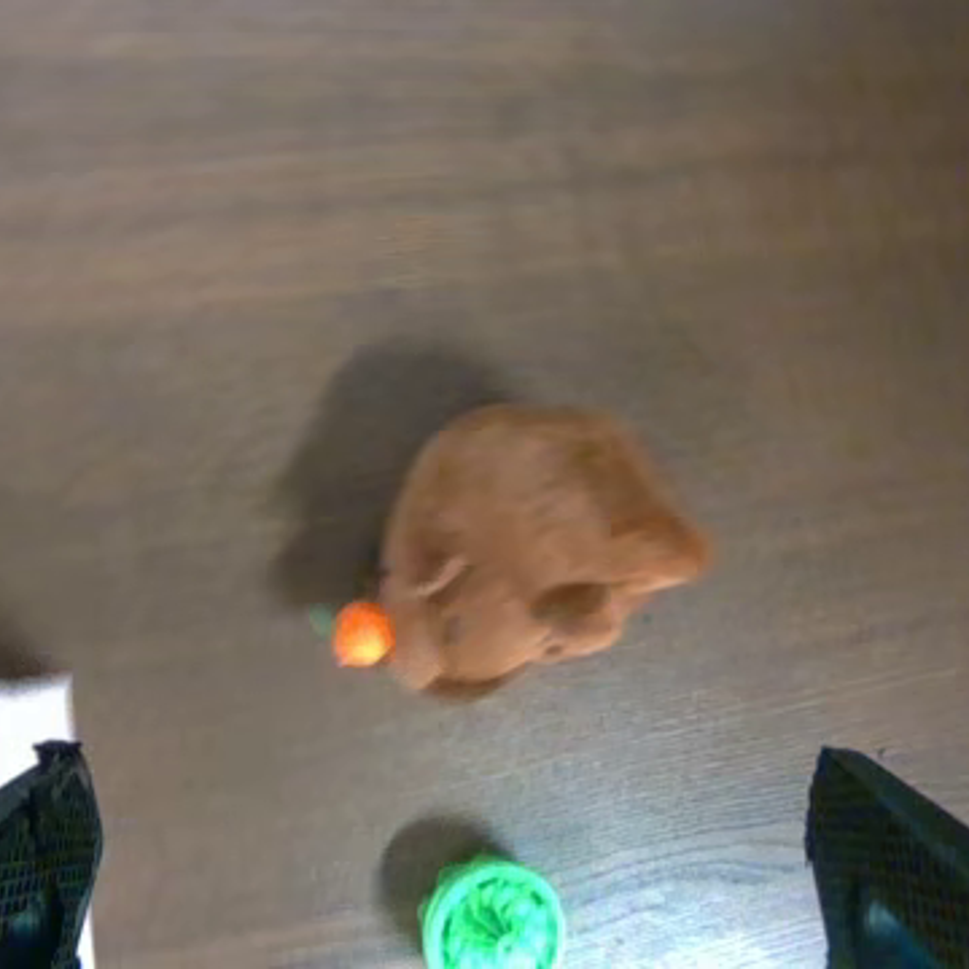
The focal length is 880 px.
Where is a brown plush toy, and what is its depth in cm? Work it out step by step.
Pixel: (536, 534)
Endpoints: (393, 635), (640, 452)
Size in pixels = √((640 - 393)² + (635 - 452)²) = 307 px
True size ≈ 10.9 cm
Depth = focal length × true size / size in pixels = 880 × 10.9 / 307 = 31.2 cm
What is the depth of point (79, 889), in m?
0.09
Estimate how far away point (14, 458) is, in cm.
32.7
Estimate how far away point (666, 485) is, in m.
0.39
